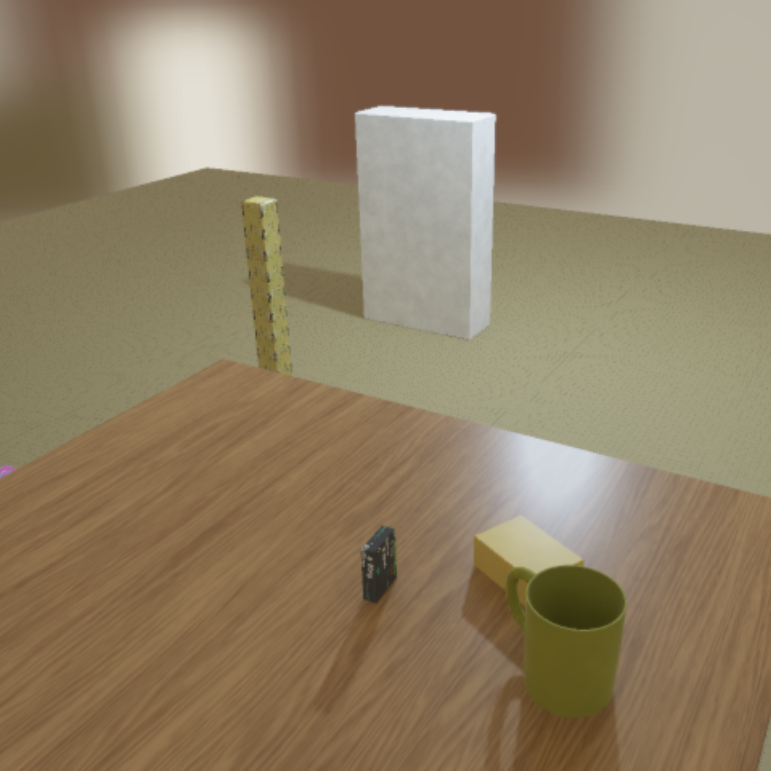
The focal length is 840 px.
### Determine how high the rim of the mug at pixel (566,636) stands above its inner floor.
8.4 cm.

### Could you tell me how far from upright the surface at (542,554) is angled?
90 deg.

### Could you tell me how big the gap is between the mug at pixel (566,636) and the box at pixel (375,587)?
11.4 cm.

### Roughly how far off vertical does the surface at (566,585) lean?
1 deg.

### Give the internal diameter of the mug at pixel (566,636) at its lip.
7.1 cm.

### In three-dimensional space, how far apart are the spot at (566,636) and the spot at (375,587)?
20.4 cm.

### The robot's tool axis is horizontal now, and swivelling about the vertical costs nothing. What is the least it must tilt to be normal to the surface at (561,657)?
1 deg.

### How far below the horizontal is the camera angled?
26 deg.

